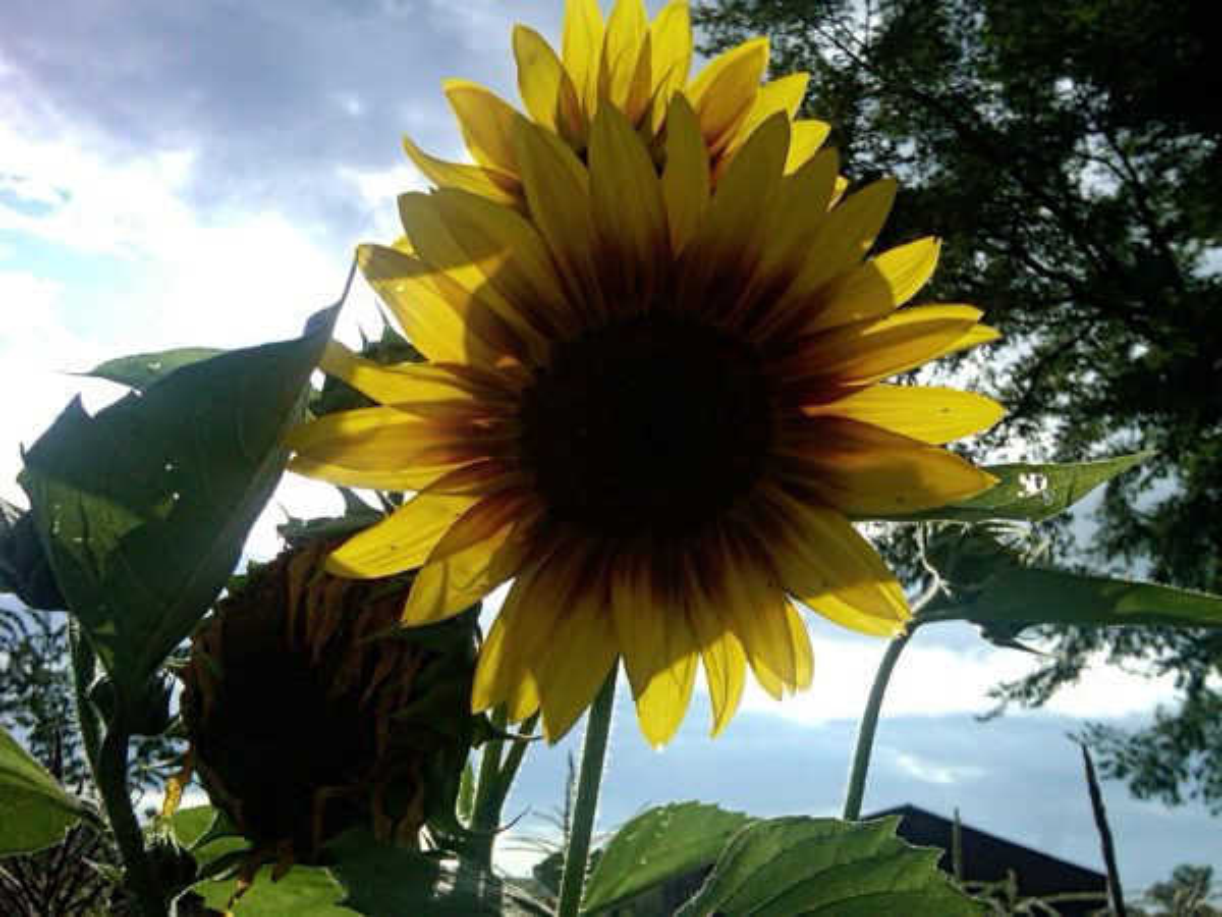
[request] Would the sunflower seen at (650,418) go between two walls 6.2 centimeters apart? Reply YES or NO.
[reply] NO
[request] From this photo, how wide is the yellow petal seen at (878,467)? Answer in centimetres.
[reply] The width across the yellow petal seen at (878,467) works out to 2.1 centimeters.
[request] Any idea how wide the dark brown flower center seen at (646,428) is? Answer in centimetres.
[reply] For the dark brown flower center seen at (646,428), the width is 5.7 centimeters.
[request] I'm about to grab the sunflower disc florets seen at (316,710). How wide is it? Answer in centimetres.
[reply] A gripper closing on the sunflower disc florets seen at (316,710) needs an opening of about 7.2 centimeters.
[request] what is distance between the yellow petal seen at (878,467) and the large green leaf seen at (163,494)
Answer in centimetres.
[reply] The Euclidean distance from the yellow petal seen at (878,467) to the large green leaf seen at (163,494) measures 16.9 centimeters.
